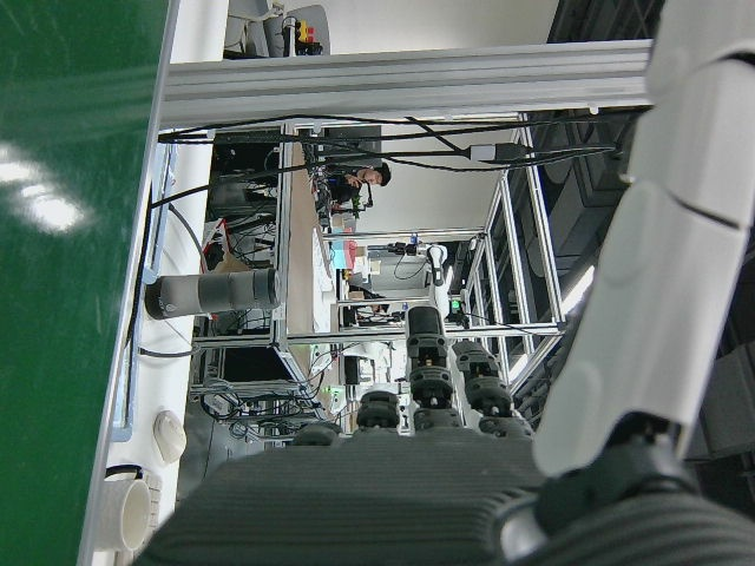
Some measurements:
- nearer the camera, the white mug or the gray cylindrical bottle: The white mug.
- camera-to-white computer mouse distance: 99.1 cm.
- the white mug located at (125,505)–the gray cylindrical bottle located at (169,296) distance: 37.1 cm.
